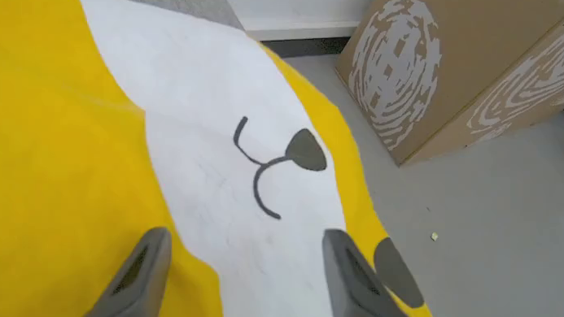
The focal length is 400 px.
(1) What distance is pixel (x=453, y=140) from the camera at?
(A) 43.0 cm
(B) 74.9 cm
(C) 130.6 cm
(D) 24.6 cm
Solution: (B) 74.9 cm
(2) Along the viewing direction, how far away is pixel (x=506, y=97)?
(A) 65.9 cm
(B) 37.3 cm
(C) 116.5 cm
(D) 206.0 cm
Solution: (A) 65.9 cm
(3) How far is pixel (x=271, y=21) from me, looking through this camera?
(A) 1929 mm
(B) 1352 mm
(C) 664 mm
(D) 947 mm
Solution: (C) 664 mm
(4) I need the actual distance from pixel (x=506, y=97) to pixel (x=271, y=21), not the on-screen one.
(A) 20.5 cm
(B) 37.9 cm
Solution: (B) 37.9 cm
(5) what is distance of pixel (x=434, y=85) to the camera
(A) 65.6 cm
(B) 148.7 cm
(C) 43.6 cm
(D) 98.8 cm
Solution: (A) 65.6 cm
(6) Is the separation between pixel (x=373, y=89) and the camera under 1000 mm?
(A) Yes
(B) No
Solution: (A) Yes
